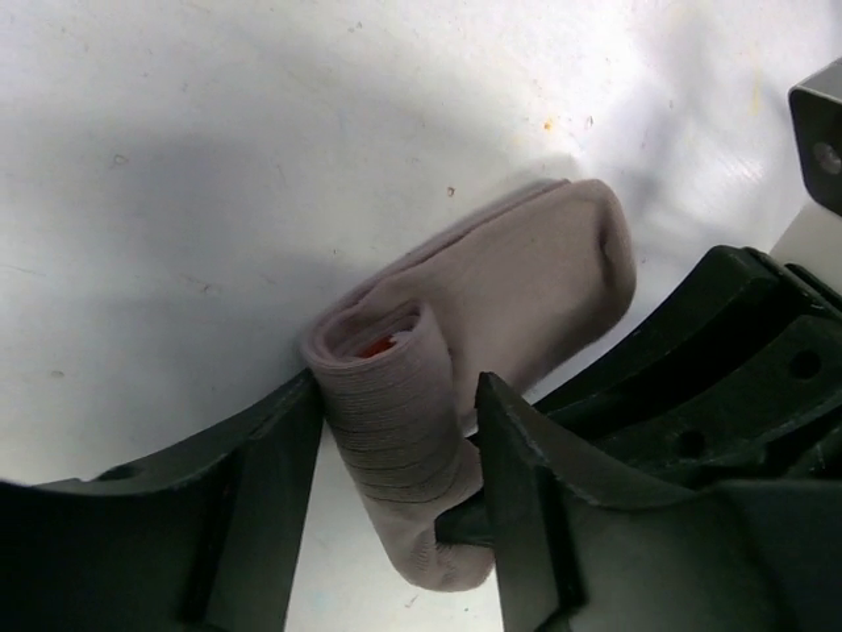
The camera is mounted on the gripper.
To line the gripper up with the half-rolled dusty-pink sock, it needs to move 1.8 in right.
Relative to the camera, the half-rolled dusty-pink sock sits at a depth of 7.2 in.
